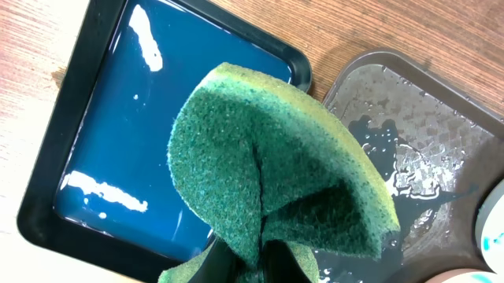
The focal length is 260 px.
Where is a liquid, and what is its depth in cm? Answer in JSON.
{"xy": [118, 197], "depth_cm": 27.5}
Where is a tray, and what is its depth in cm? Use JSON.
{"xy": [428, 134], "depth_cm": 28.2}
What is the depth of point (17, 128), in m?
0.252
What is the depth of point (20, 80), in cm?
24.2
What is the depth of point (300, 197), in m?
0.075
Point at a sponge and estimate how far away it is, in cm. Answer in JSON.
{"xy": [276, 176], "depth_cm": 7.5}
